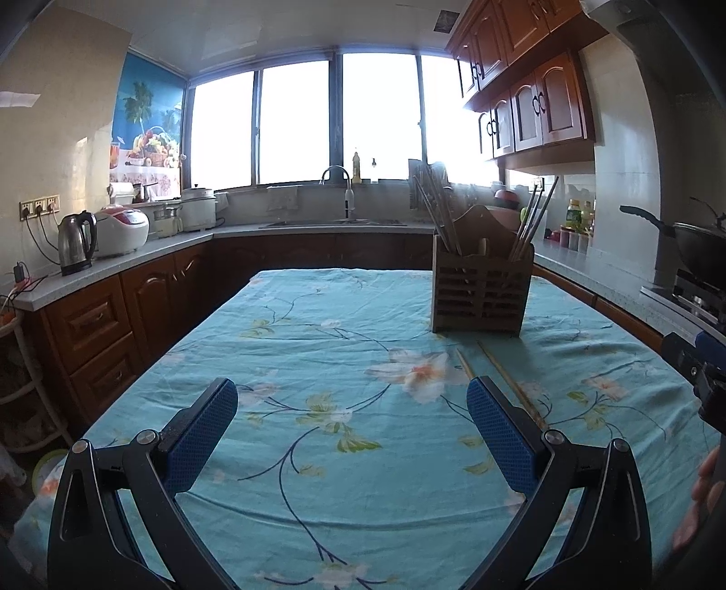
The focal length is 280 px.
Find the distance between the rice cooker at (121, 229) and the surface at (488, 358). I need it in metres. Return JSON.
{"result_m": 1.30}

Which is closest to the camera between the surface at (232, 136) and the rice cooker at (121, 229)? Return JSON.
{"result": "rice cooker at (121, 229)"}

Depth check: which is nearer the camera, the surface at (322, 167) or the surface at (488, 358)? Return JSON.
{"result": "surface at (488, 358)"}

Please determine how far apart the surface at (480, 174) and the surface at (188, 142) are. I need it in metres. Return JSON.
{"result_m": 2.46}

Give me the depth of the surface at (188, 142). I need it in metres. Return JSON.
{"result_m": 1.89}

